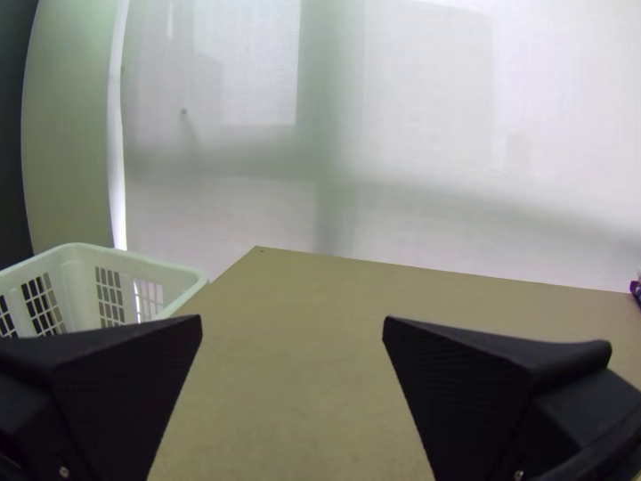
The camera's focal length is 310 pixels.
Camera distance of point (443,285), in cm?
48.8
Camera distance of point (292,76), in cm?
54.3
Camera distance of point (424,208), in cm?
58.1
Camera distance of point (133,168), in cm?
64.3
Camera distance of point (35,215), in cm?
74.8
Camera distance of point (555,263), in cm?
54.7
